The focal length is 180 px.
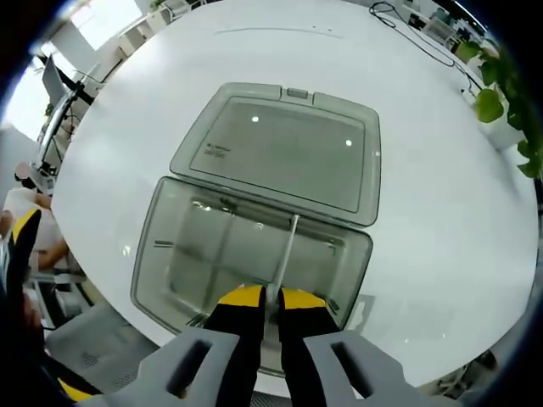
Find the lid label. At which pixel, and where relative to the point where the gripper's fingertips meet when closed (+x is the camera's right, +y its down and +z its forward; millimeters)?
(218,150), offset (-49, -109, 15)

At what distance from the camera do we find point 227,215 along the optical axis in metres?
0.156

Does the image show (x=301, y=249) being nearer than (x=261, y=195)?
No

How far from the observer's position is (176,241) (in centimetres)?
15.6

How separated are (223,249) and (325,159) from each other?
0.113 metres

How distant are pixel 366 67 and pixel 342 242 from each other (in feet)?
0.878

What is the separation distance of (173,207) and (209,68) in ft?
0.771

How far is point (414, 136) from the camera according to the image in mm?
156

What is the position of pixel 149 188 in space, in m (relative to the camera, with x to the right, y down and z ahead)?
(-0.143, -0.022, 0.174)

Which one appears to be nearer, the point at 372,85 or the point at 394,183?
the point at 394,183

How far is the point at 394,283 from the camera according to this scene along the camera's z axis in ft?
0.423

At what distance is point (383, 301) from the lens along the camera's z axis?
0.127 m

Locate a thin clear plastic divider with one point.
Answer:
(288,246)

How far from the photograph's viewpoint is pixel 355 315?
3.55 inches

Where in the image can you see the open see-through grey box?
(148, 246)

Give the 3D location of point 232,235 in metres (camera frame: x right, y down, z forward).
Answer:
(-0.035, 0.024, 0.153)

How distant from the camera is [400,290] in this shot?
127 mm

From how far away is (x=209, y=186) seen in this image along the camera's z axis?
0.409 feet

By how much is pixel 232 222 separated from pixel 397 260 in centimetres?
15.9

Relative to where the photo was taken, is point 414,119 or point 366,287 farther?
point 414,119
